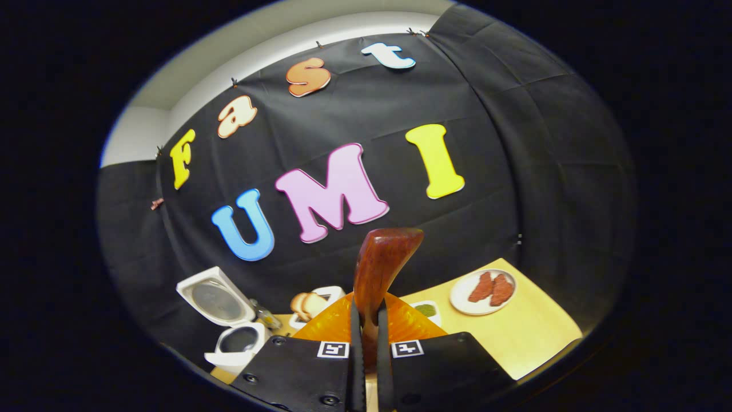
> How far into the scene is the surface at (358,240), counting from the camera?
0.681 metres
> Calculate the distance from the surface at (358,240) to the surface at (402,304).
0.576 metres
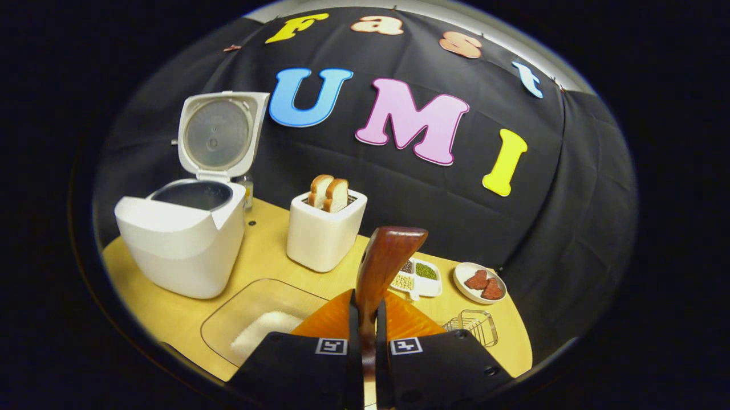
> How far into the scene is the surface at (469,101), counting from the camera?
0.502 metres
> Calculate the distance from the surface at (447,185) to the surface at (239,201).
0.660 metres
